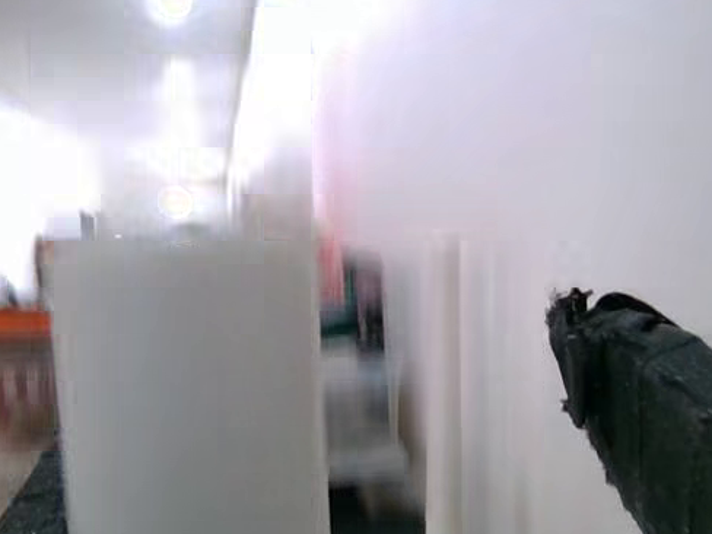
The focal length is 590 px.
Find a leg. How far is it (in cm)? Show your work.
Position in the image: (196, 444)
Endpoints: (63, 458), (324, 443)
Size in pixels = √((324 − 63)² + (458 − 443)²) = 261 px
True size ≈ 2.8 cm
Distance = focal length × true size / size in pixels = 590 × 2.8 / 261 = 6.3 cm
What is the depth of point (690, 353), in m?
0.075
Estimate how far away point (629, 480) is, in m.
0.081
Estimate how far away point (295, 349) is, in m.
0.061
